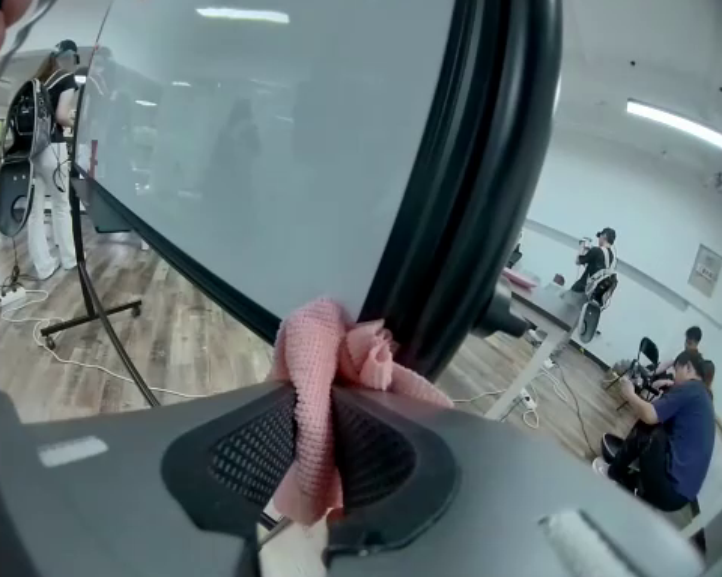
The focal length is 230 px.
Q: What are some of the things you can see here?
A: Pink cloth, large glossy panel, people, table, cables
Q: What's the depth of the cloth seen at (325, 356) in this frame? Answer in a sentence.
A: Relative to the camera, the cloth seen at (325, 356) sits at a depth of 10.3 cm.
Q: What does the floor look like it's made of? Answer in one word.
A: Wood
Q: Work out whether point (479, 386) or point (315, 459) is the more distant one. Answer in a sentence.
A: In terms of distance to the camera, between point (479, 386) and point (315, 459) the larger belongs to point (479, 386).
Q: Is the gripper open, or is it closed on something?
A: The gripper is closed on a pink cloth.
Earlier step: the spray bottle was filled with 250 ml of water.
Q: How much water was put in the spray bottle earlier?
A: 250 ml
